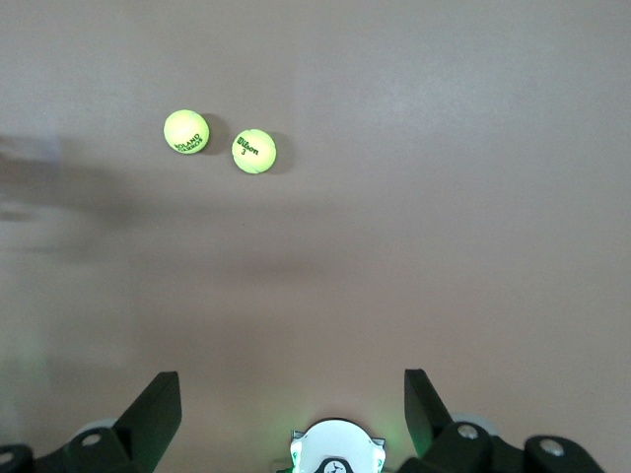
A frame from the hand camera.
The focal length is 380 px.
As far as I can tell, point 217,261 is 0.696 meters from the camera.
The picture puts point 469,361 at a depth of 0.700 meters.
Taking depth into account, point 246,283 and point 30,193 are 0.431 meters apart.
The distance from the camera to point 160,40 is 0.611 meters.
